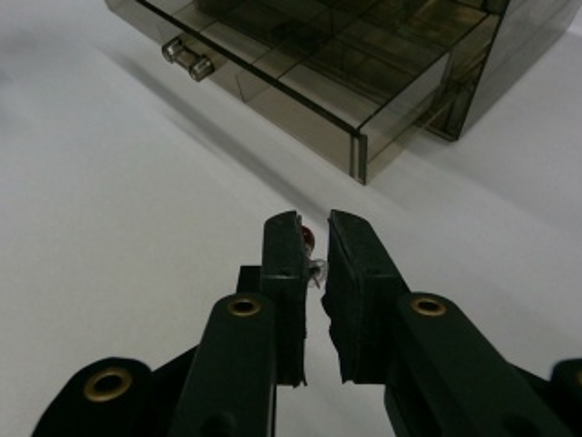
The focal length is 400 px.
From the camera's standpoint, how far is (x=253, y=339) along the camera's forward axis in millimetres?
61

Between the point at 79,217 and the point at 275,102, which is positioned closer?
the point at 275,102

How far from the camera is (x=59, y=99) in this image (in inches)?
10.67

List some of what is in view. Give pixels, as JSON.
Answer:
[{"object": "open drawer", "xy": [293, 91]}]

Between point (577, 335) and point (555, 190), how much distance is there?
0.074m

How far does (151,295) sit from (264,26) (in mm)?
208

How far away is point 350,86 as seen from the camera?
250 mm

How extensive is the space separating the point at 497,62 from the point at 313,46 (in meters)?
0.113

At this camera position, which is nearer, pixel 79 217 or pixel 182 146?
pixel 79 217

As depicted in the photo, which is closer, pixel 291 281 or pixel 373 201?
pixel 291 281

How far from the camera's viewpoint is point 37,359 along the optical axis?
16.7 cm

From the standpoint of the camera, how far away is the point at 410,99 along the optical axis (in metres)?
0.159

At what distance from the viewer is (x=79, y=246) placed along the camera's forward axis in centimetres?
19.9

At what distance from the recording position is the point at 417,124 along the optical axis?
17.7 cm

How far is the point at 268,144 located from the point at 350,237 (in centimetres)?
15.3

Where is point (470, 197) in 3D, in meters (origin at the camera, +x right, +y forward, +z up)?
(0.089, 0.198, 0.010)

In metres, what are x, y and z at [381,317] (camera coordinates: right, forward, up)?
(0.017, 0.075, -0.019)

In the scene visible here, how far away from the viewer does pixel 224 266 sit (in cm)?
18.6
